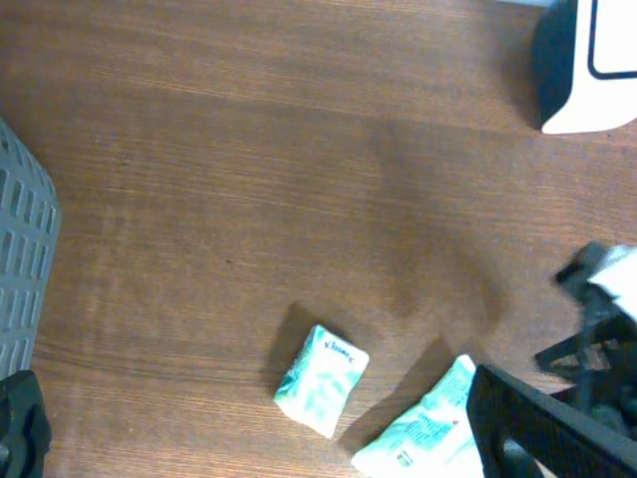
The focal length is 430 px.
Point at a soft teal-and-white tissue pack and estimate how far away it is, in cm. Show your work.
Position in the image: (327, 371)
Endpoints: (300, 421), (343, 340)
Apparent size = √((343 − 300)² + (421 − 340)²) = 92 px
True size ≈ 7.7 cm
Depth = focal length × true size ÷ apparent size = 430 × 7.7 ÷ 92 = 36.0 cm
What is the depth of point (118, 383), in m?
0.376
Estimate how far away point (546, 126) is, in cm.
42.3
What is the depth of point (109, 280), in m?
0.392
